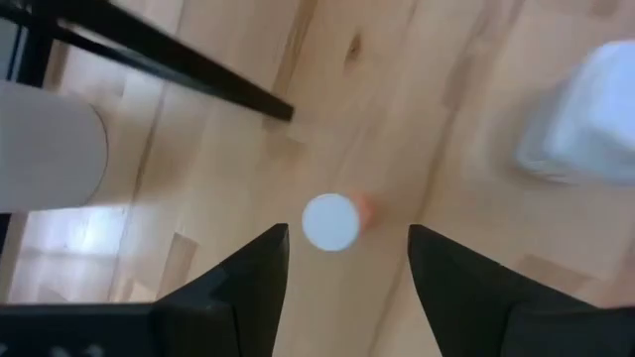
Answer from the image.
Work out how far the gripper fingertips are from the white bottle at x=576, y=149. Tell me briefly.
The fingertips are 3.2 inches from the white bottle at x=576, y=149.
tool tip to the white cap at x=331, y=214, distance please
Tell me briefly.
About 1.4 inches straight-line.
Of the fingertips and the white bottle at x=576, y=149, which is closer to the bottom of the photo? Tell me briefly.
The fingertips are nearer the bottom of the photo than the white bottle at x=576, y=149.
